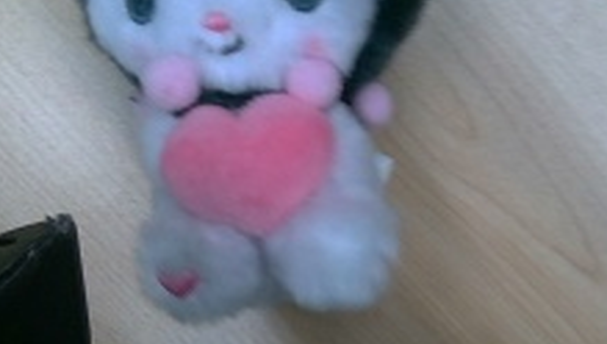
sensor-to-surface at (417, 312) distance - 6.1 in
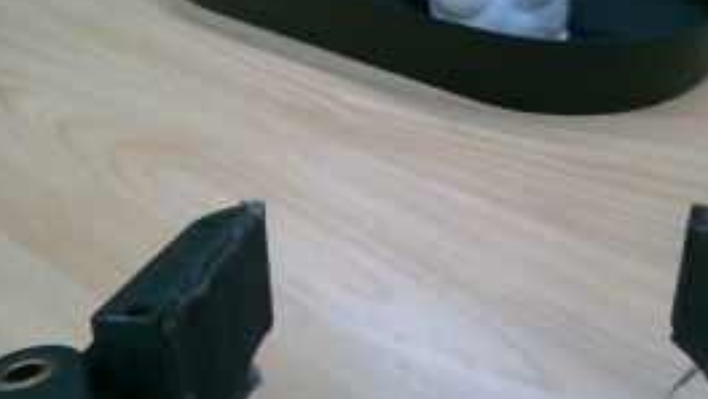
sensor-to-tray seen at (556, 78) distance - 8.0 in
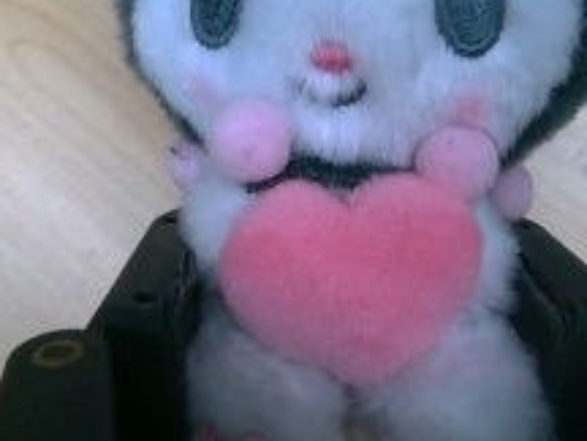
sensor-to-plush toy seen at (357, 178) distance - 2.8 in
